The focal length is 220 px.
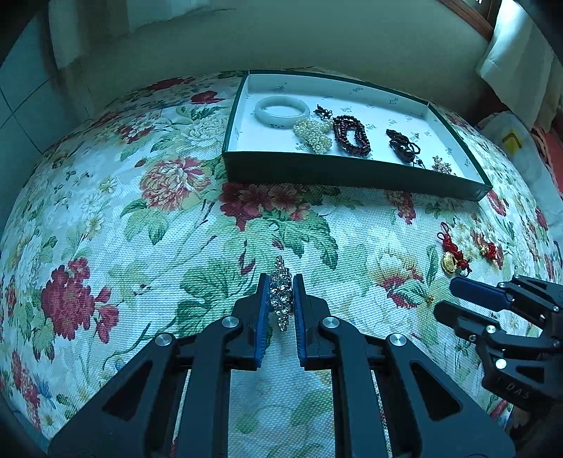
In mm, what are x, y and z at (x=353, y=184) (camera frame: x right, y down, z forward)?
(66, -39, 191)

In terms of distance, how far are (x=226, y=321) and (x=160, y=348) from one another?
29 millimetres

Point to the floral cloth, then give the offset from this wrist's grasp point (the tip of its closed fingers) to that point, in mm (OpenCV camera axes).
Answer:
(141, 229), offset (-117, -33, 24)

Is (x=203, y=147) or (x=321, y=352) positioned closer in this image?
(x=321, y=352)

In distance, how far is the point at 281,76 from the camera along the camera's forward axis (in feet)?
0.894

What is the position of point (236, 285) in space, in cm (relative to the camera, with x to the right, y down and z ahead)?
(-3.0, 3.9, 14.0)

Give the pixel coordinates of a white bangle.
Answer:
[282,111]

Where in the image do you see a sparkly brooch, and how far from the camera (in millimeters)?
[442,166], 216 millimeters

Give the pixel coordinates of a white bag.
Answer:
(510, 141)

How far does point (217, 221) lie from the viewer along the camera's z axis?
0.165 meters

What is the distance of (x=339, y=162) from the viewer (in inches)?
6.47

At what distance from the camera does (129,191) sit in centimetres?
17.4

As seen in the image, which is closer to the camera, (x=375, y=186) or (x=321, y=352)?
(x=321, y=352)

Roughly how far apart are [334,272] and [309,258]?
0.021 metres

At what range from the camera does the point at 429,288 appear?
146mm

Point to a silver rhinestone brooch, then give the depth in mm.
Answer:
(280, 291), 122 mm

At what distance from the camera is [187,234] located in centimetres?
15.6

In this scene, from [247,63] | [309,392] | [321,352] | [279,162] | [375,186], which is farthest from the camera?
[247,63]

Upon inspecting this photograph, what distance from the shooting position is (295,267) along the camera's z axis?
0.491 feet

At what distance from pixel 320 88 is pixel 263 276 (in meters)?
0.307

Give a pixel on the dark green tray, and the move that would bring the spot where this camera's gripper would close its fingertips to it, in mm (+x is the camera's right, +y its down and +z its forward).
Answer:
(352,175), offset (62, -80, 48)

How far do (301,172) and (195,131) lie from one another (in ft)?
0.478

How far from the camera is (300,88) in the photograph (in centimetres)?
28.7
